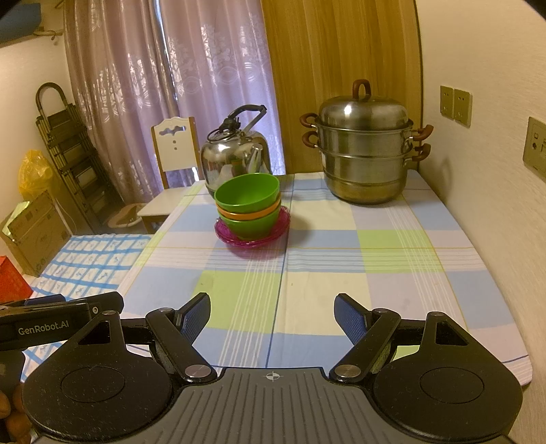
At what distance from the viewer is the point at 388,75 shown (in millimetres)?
622

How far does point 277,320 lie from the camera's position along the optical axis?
1.348ft

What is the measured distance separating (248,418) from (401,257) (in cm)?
51.5

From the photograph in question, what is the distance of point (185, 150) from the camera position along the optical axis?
1637 mm

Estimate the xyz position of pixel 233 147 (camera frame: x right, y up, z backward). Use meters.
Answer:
(-0.104, 0.250, -0.680)

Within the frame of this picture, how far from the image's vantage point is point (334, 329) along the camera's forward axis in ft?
1.24

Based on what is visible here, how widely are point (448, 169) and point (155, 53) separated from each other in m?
1.83

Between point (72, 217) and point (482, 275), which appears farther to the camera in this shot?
point (72, 217)

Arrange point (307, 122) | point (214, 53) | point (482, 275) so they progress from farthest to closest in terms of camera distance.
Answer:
point (214, 53), point (307, 122), point (482, 275)

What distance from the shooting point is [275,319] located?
413 mm

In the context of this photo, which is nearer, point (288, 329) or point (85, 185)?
point (288, 329)

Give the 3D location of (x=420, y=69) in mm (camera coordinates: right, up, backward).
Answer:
(485, 537, -580)

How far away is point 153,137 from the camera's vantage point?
5.323 feet

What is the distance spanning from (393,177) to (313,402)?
0.64 m

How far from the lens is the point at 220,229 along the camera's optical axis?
0.58 meters

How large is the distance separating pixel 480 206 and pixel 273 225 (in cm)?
48.7

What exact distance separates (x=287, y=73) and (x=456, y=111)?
1.665 ft

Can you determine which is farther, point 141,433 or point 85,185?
point 85,185

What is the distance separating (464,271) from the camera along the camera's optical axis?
40.4cm

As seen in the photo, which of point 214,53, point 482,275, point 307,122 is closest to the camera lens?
point 482,275

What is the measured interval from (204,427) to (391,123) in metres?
0.64

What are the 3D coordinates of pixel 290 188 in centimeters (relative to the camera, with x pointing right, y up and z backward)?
(6.4, 15.4, -79.8)

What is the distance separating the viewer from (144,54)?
1289mm
